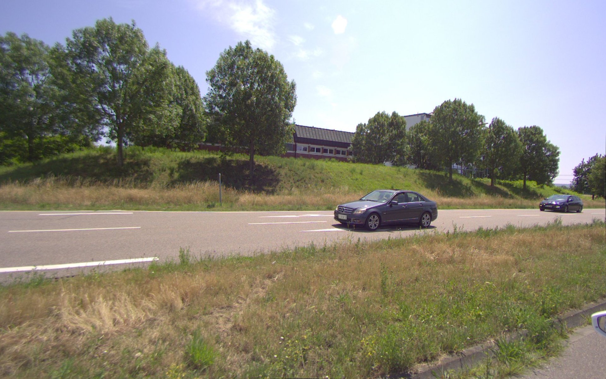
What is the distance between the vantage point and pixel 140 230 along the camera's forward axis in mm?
8566

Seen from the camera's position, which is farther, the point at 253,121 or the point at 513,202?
the point at 513,202

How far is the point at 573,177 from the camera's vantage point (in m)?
69.7

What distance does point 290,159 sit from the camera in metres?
32.4

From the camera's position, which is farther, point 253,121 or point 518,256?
point 253,121

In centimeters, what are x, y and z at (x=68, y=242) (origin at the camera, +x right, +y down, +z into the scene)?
(-519, 107, 681)

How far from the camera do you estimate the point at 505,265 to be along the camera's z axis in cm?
529

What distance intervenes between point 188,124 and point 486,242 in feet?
101

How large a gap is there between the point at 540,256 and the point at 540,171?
54.0 metres

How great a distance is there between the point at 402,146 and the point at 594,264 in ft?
135

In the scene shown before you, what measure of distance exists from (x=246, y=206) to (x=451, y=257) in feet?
38.5

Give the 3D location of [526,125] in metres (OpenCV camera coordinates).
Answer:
(35.05, -9.99, 49.12)

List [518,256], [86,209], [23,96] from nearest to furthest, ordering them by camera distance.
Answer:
[518,256] < [86,209] < [23,96]

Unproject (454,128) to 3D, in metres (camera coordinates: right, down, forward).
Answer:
(18.11, -7.41, 37.84)

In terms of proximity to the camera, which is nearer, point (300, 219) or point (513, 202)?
point (300, 219)

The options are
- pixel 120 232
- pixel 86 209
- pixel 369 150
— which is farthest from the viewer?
pixel 369 150

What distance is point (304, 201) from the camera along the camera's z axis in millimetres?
18433

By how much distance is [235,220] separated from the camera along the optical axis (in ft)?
36.0

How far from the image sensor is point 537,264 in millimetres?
5442

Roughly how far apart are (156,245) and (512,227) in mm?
10616

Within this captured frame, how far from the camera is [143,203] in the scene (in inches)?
569

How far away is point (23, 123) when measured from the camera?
22.8 metres

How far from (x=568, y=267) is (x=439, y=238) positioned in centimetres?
247
